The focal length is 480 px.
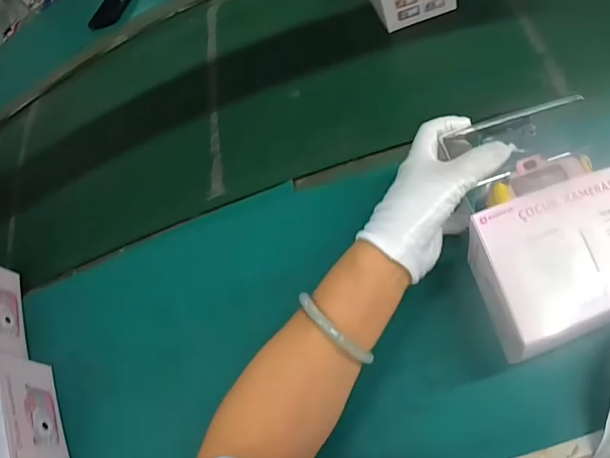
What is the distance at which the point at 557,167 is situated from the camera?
34.1 cm

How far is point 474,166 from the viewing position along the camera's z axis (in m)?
0.317

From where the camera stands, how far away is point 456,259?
406 mm

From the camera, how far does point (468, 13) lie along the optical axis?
1.804ft

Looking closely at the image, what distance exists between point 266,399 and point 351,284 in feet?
0.332

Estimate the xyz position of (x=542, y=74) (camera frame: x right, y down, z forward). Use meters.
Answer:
(0.264, -0.186, 0.479)

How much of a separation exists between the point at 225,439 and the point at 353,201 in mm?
262

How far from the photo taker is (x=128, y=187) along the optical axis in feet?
1.951

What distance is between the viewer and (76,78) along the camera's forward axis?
73.4 cm

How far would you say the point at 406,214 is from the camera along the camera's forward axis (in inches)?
12.74

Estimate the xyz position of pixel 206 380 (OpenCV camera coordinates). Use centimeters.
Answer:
(-10.1, 14.5, 44.6)

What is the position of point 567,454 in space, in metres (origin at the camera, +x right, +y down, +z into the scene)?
(0.209, 0.185, 0.314)

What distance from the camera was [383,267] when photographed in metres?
0.317

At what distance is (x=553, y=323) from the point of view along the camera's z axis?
0.904ft
